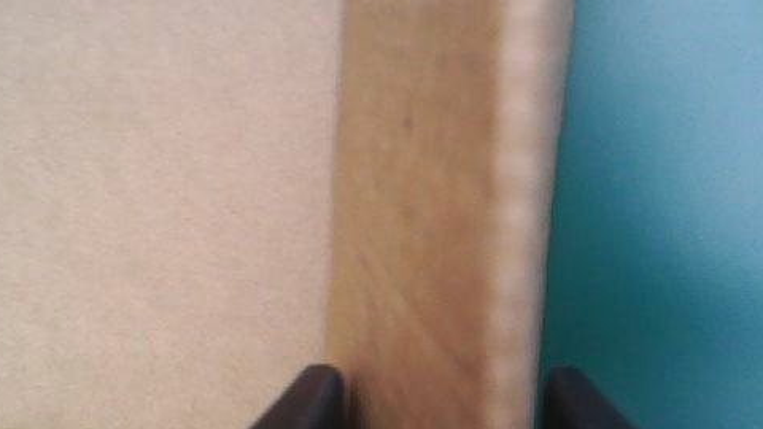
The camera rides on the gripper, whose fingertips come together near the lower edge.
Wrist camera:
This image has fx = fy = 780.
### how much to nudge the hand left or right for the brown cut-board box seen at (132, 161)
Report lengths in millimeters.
Left: 74 mm

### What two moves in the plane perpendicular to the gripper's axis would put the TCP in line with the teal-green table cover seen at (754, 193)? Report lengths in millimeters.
Right: 65 mm, then up: 20 mm

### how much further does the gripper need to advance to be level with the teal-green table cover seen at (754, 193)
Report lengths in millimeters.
52 mm

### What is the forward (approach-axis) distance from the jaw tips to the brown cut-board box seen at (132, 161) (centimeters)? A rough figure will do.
8 cm

